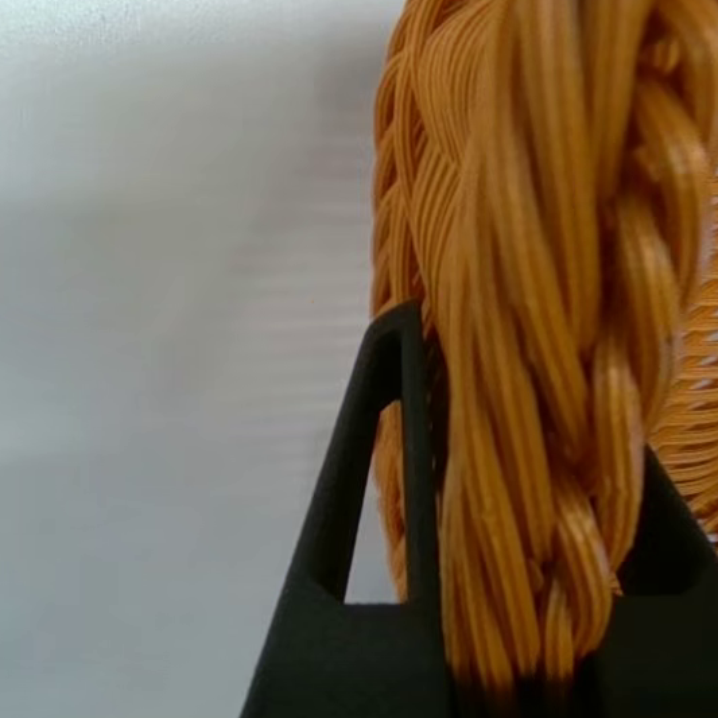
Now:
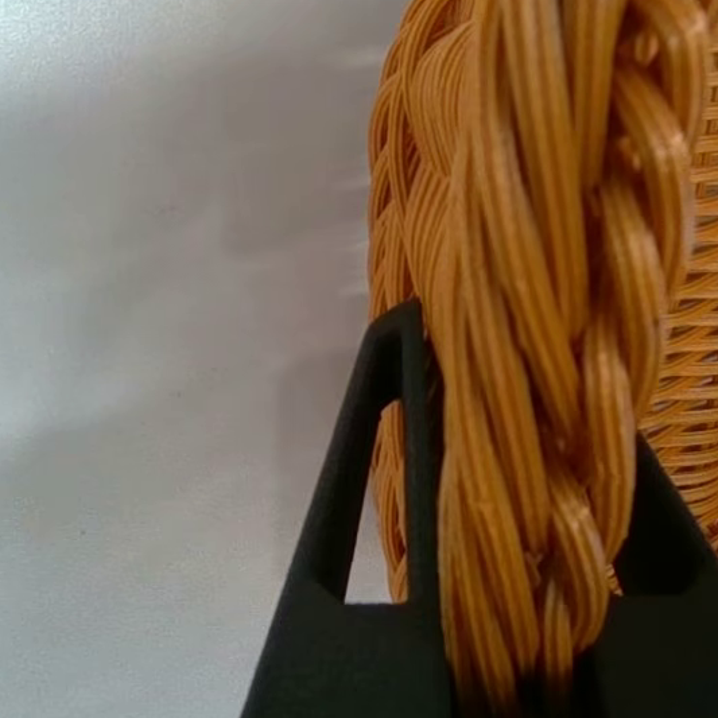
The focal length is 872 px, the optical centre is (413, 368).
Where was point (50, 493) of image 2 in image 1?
[149, 402]
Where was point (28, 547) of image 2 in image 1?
[125, 442]
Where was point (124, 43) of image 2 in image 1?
[263, 81]
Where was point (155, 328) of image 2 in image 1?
[246, 288]
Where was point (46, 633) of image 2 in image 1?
[122, 516]
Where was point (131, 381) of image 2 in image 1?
[221, 326]
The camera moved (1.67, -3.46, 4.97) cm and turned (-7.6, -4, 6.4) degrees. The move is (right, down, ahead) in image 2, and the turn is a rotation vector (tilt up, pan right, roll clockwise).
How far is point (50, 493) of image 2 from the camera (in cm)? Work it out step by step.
Match in image 1: (149, 402)
Lens distortion: small
Without the rotation = (149, 402) rotated by (7.6, 4, -6.4) degrees = (213, 312)
Disparity in y = 312 − 493 = -181 px
Pixels from centre = 312 − 368 = -56 px
Depth = (focal length × move down − pixels from centre × move ahead) ÷ disparity = (872 × (-3.46) − (-56) × 4.97) ÷ (-181) = (-3017.12 − (-278.32)) ÷ (-181) = -2738.8 ÷ (-181) = 15.1 cm
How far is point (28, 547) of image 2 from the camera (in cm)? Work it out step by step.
Match in image 1: (125, 442)
Lens distortion: small
Without the rotation = (125, 442) rotated by (7.6, 4, -6.4) degrees = (196, 354)
Disparity in y = 354 − 547 = -193 px
Pixels from centre = 354 − 368 = -14 px
Depth = (focal length × move down − pixels from centre × move ahead) ÷ disparity = (872 × (-3.46) − (-14) × 4.97) ÷ (-193) = (-3017.12 − (-69.58)) ÷ (-193) = -2947.54 ÷ (-193) = 15.3 cm
